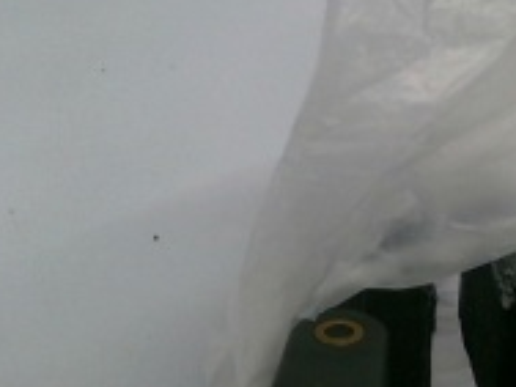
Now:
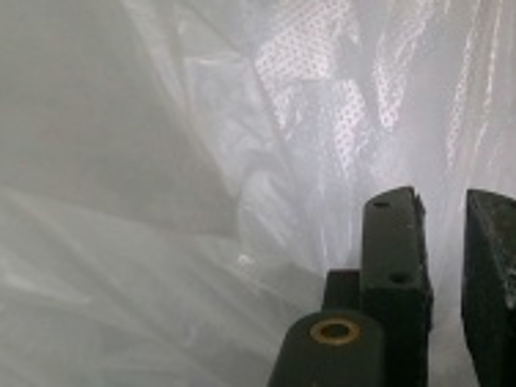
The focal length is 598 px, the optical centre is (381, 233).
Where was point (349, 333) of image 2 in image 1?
on the gripper
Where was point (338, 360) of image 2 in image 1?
on the gripper
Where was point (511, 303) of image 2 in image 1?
on the gripper
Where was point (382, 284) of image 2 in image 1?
on the gripper
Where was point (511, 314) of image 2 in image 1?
on the gripper
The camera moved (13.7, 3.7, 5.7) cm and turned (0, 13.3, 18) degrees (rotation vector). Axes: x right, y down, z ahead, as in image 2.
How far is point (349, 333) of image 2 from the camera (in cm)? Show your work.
Same point in image 1: it moves with the camera, so can't triangulate
Depth ≈ 7.2 cm
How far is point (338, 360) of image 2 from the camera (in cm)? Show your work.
Same point in image 1: it moves with the camera, so can't triangulate
Depth ≈ 6.6 cm
